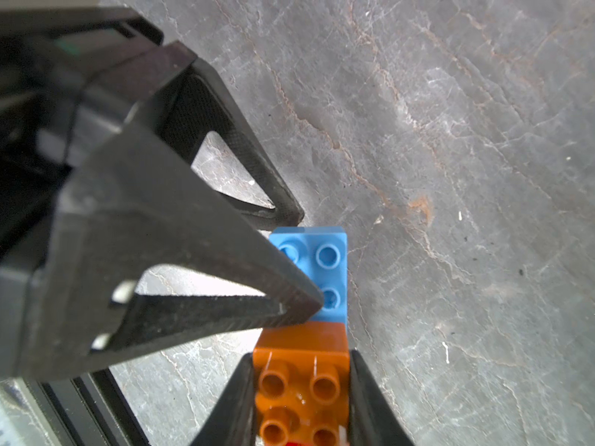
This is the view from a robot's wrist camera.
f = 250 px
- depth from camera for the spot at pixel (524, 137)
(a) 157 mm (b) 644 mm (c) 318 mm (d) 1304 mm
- (a)
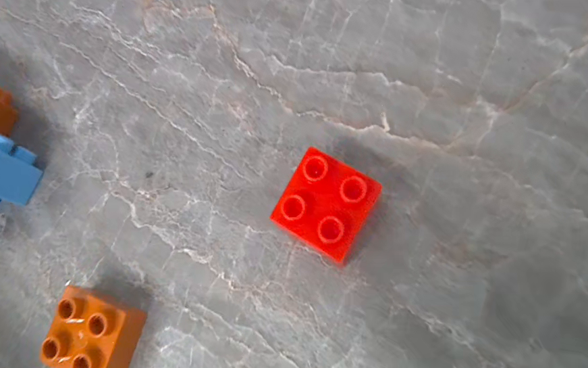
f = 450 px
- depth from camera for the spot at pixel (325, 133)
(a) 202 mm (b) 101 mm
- (a)
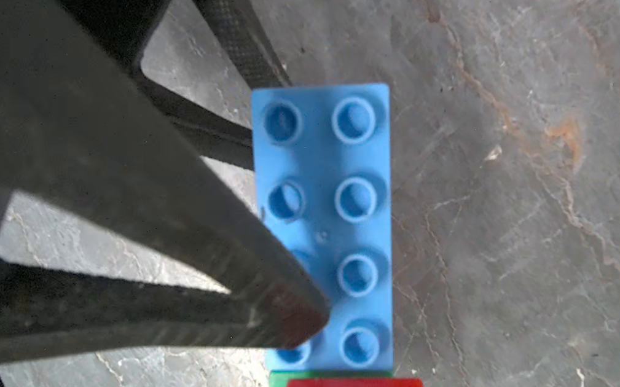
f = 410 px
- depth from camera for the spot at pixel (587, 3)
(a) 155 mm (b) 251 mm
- (a)
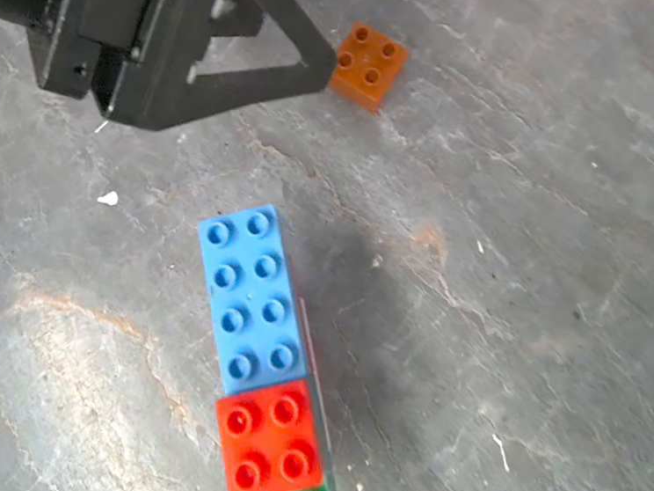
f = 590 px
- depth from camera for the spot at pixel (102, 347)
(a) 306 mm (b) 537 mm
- (a)
